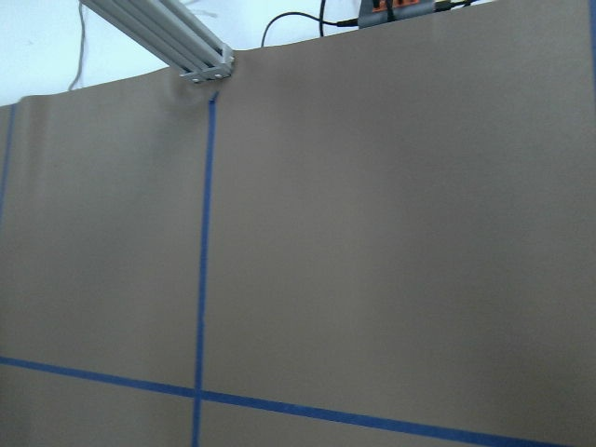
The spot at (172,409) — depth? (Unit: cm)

48.7 cm

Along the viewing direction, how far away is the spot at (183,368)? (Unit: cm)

48.9 cm

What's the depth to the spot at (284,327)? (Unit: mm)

447 mm

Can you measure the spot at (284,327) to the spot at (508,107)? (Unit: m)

0.302 m

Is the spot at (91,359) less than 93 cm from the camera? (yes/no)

yes

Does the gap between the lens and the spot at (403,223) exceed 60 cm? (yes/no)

no

